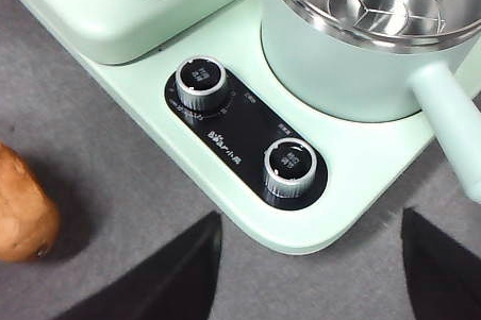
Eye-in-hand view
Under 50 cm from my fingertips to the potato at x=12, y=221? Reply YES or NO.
YES
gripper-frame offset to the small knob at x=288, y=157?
1.4 cm to the left, 6.3 cm down and 16.4 cm forward
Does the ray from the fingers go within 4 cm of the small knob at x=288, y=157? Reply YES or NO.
NO
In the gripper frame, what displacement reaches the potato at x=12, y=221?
17.9 cm to the left, 9.3 cm down and 14.0 cm forward
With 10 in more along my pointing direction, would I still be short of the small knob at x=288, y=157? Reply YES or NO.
NO
